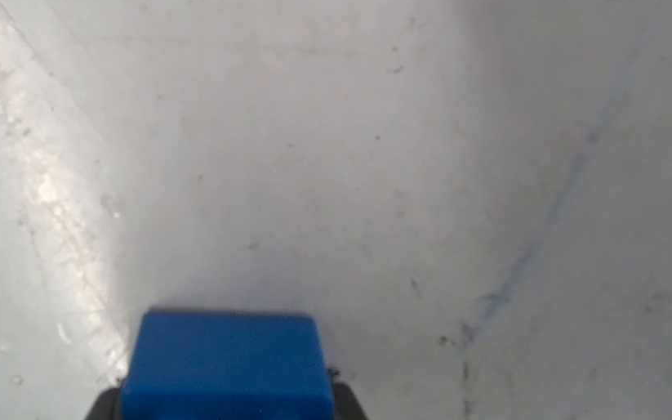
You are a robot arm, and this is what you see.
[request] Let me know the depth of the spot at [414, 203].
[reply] 9.8 cm
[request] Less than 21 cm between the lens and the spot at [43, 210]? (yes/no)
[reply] Yes
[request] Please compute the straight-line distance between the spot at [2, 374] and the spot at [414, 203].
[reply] 7.9 cm
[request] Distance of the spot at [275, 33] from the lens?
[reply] 8.4 cm
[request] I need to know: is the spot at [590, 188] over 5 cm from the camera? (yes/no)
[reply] Yes
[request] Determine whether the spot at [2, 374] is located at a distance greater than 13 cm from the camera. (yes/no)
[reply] No
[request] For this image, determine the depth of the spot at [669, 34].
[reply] 9.5 cm
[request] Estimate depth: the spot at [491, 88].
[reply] 9.4 cm
